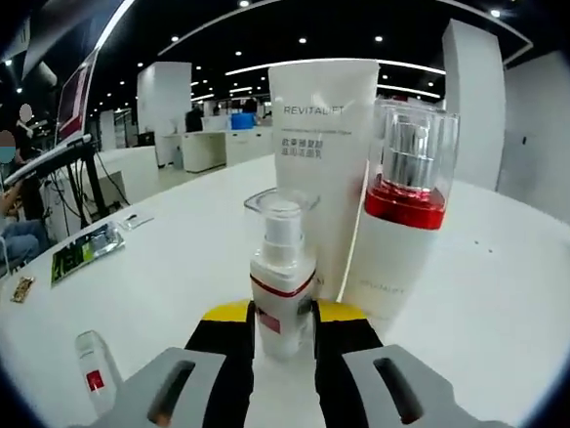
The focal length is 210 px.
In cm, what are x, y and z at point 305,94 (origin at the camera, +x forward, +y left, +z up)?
(8.7, -1.0, 5.7)

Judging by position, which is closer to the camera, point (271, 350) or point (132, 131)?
point (271, 350)

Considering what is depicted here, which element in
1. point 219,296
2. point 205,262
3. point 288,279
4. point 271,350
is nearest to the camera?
point 288,279

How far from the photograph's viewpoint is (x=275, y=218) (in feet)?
0.27

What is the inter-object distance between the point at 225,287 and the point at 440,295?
232 millimetres

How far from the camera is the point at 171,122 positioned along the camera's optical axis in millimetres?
3563

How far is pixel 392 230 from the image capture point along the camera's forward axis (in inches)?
2.98

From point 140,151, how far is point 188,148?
184.3 centimetres

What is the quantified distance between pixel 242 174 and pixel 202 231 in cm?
31.2

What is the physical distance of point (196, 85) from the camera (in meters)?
4.54

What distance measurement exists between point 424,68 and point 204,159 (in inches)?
203.35

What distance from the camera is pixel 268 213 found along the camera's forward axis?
8.3 cm

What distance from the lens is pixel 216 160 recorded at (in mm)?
3583

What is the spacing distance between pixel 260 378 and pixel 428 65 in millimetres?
5392

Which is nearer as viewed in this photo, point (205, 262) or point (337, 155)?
point (337, 155)

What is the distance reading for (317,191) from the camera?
0.10m

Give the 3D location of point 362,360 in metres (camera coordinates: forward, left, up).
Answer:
(0.051, -0.025, -0.047)

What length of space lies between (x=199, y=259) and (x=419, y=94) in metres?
6.54

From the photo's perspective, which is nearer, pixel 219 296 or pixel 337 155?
pixel 337 155

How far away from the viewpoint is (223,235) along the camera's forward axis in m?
0.28

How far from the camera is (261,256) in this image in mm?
95

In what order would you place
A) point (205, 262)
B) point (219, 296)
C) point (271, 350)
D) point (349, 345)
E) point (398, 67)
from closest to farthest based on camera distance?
1. point (349, 345)
2. point (271, 350)
3. point (219, 296)
4. point (205, 262)
5. point (398, 67)

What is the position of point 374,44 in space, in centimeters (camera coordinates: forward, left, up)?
(275.5, -178.3, 334.1)
